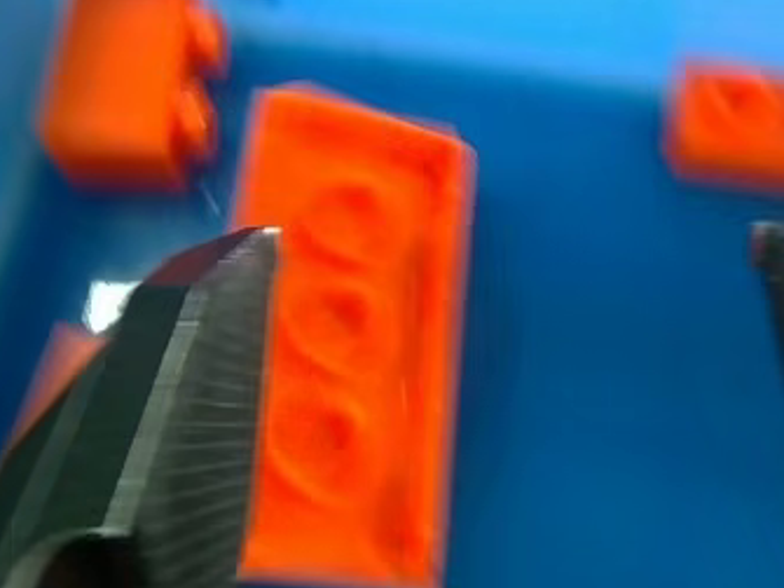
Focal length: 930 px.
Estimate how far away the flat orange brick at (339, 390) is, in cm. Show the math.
Real span ≈ 7.1 cm
Edge pixels: (324, 585), (361, 106)
Apparent span = √((361 - 324)² + (585 - 106)²) = 480 px
Distance = focal length · real span / apparent span = 930 · 7.1 / 480 = 13.8 cm
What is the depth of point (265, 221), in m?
0.140
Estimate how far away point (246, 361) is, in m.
0.087
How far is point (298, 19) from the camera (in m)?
0.170
